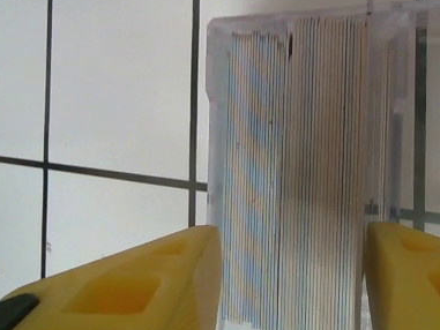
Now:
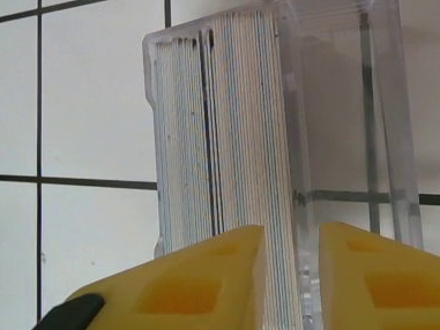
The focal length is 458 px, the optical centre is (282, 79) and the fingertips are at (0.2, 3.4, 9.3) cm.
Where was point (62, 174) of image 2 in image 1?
[73, 162]
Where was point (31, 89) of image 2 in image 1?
[40, 68]
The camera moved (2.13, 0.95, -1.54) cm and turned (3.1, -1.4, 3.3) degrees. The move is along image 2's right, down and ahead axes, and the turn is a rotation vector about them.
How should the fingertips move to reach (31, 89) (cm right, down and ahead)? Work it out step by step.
Same point in image 1: (40, 68)
Lens distortion: small
Corrected for the turn = (40, 68) rotated by (-3.1, 1.4, -3.3) degrees = (54, 106)
Disparity in x = 54 - 31 = 23 px
Pixels from centre = 54 - 282 = -228 px
Depth = (focal length * move right - pixels from centre * move ahead) / disparity = (458 * 2.13 - (-228) * (-1.54)) / 23 = (975.54 - 351.12) / 23 = 624.42 / 23 = 27.1 cm
Right of the camera = (x - centre x) * depth / focal length = (31 - 282) * 27.1 / 458 = -14.9 cm
Down from the camera = (y - centre y) * depth / focal length = (89 - 79) * 27.1 / 458 = 0.6 cm
Offset = (right, down, depth) - fingertips = (-14.9, 0.6, 27.1) - (0.2, 3.4, 9.3) = (-15.1, -2.8, 17.8) cm
Between the fingers? no
